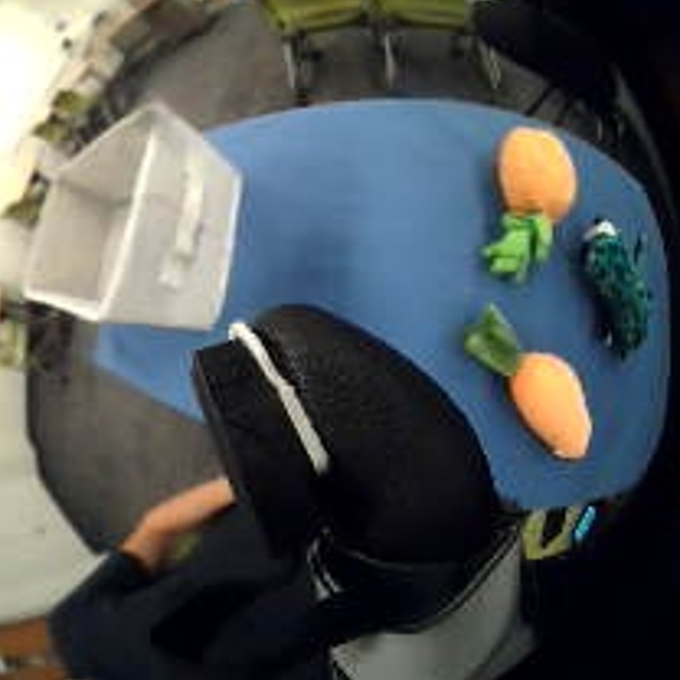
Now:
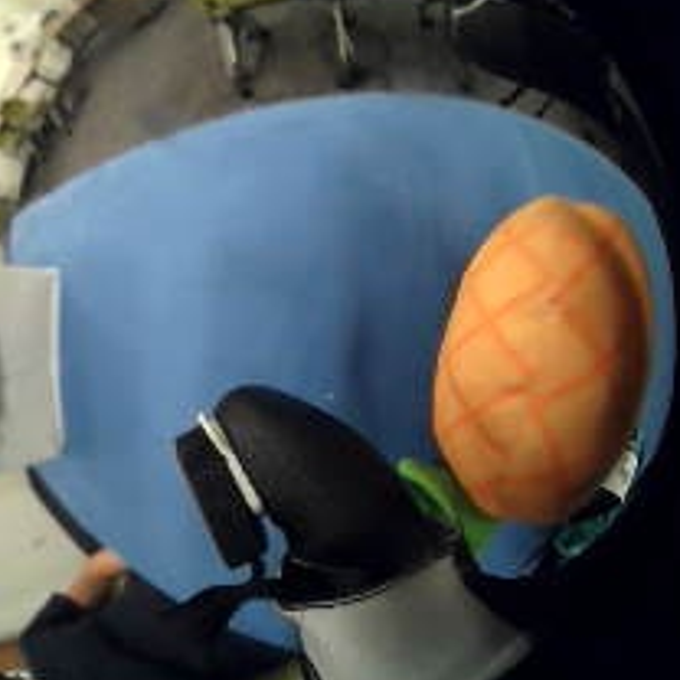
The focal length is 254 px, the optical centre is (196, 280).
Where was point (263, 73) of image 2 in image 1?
[318, 88]
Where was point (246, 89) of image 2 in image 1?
[303, 101]
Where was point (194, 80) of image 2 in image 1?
[251, 90]
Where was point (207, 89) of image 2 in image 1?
[265, 100]
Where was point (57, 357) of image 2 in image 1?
[230, 234]
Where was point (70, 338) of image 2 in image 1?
[247, 217]
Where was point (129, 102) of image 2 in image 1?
[185, 106]
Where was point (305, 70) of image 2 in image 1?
[355, 87]
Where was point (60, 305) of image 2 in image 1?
[235, 195]
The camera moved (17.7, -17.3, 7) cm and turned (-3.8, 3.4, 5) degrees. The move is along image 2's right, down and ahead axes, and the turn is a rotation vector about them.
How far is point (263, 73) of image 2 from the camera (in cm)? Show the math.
In image 1: (318, 88)
Lens distortion: too large to triangulate
Depth ≈ 99.5 cm
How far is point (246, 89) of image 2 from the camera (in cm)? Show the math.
In image 1: (303, 101)
Lens distortion: too large to triangulate
Depth ≈ 100.0 cm
